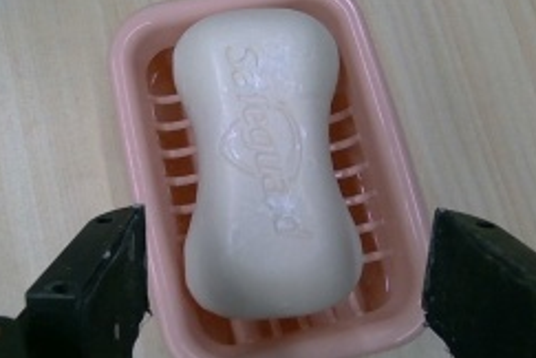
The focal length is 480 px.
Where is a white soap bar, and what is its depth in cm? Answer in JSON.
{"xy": [270, 241], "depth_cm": 12.7}
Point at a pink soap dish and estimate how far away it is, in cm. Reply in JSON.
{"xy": [232, 352], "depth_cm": 13.9}
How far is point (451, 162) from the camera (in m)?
0.182
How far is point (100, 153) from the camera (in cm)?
17.9
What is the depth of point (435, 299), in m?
0.096
